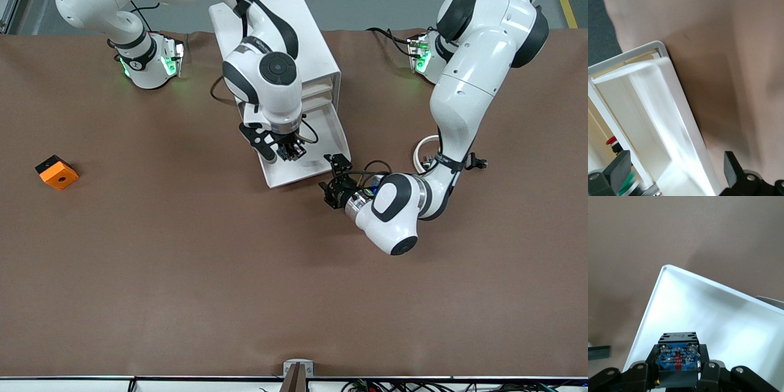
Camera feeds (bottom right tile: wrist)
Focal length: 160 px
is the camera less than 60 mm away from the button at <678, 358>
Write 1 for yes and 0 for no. 0
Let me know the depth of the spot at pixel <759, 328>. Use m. 0.26 m
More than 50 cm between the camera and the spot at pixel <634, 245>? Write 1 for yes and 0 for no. 0
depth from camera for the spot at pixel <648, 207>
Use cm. 28 cm
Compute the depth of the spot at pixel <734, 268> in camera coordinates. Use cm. 29 cm
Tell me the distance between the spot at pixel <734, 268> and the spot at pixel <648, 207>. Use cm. 19 cm
